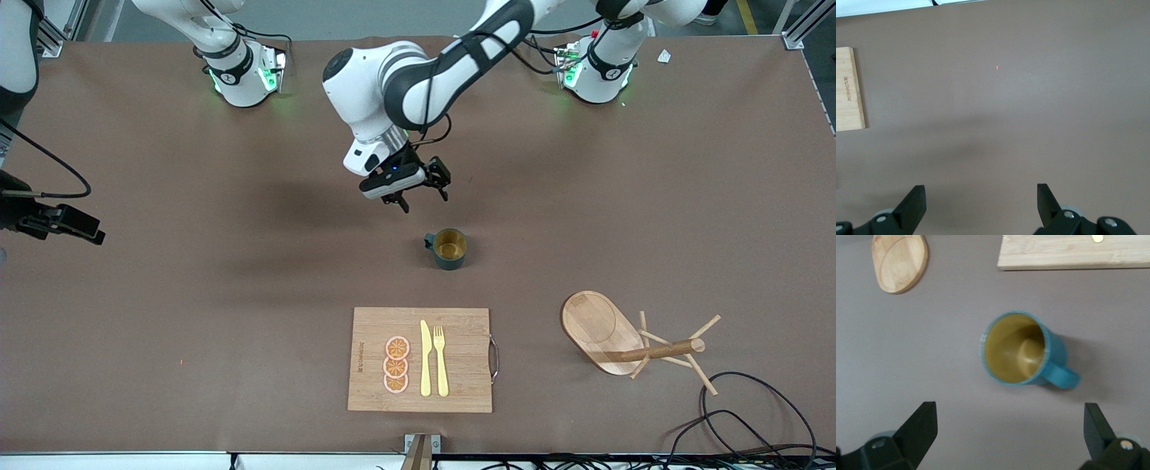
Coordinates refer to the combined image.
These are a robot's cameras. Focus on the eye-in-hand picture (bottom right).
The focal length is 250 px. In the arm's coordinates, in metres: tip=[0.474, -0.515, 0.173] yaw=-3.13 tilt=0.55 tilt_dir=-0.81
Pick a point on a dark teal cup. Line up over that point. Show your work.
Dark teal cup: pixel (1017, 349)
Spot straight below the gripper: (1073, 408)
Error right in the image ≈ -0.073 m
Error up in the image ≈ 0.083 m
Image right, in the arm's axes = (cos(yaw), sin(yaw)) = (cos(-3.13), sin(-3.13)) = (-1.000, -0.012)
Image up, in the arm's axes = (-sin(yaw), cos(yaw)) = (0.012, -1.000)
Move = error right × image right + error up × image up = -0.073 × (-1.000, -0.012) + 0.083 × (0.012, -1.000) = (0.074, -0.082) m
Target = tip + move = (0.474, -0.515) + (0.074, -0.082) = (0.548, -0.597) m
Length of the move = √(0.074² + (-0.082)²) = 0.110 m
Lined up before moving (within 0.02 m)? 0.110 ≥ 0.02, so no
